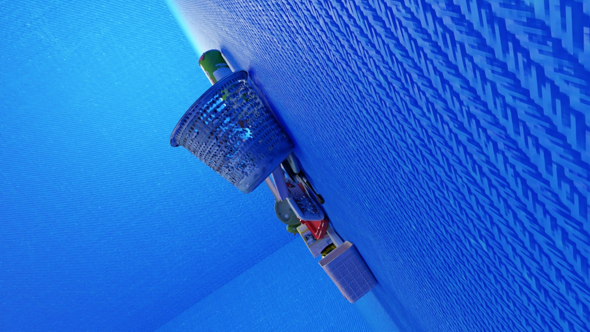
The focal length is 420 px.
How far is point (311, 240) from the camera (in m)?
1.262
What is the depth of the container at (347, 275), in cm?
100.0
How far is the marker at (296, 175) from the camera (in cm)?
116.4
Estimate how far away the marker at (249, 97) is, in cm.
109.2
